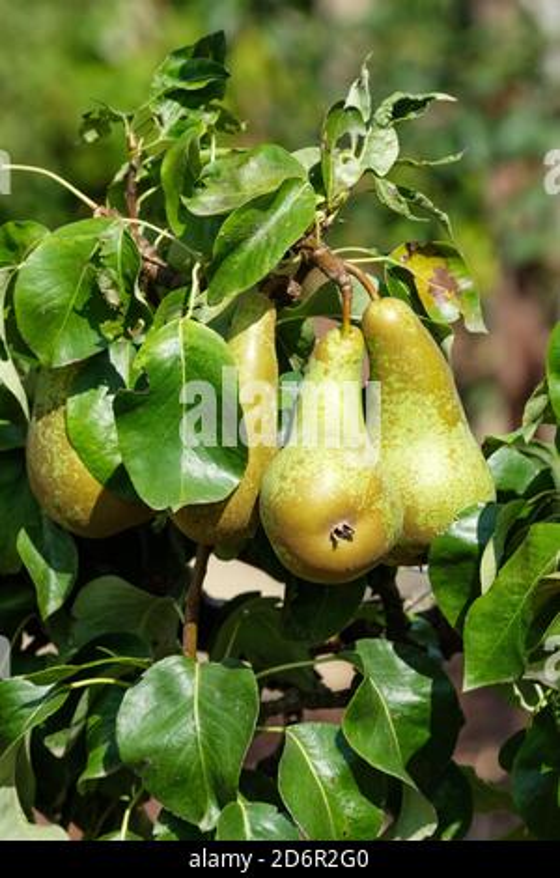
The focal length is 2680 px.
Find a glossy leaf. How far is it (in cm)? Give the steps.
Position in the image: (182, 419)
Edge pixels: (180, 507), (183, 320)
Apparent size = √((183 - 180)² + (507 - 320)²) = 187 px
True size ≈ 7.6 cm
Depth = focal length · true size / apparent size = 2680 · 7.6 / 187 = 108.9 cm
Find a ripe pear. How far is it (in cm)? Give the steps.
Position in the image: (420, 428)
Edge pixels: (394, 299), (443, 529)
Apparent size = √((443 - 394)² + (529 - 299)²) = 235 px
True size ≈ 9.9 cm
Depth = focal length · true size / apparent size = 2680 · 9.9 / 235 = 112.9 cm
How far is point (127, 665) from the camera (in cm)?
118.4
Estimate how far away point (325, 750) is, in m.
1.156
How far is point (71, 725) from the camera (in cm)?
121.6
